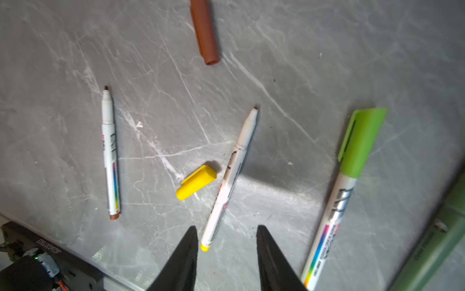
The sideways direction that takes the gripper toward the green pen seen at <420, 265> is right.
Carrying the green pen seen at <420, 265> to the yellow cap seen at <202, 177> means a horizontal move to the left in the frame.
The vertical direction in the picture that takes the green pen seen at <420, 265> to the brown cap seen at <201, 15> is up.
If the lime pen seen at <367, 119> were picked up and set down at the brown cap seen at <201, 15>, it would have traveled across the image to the left.
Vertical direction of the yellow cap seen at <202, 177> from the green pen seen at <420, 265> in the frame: up
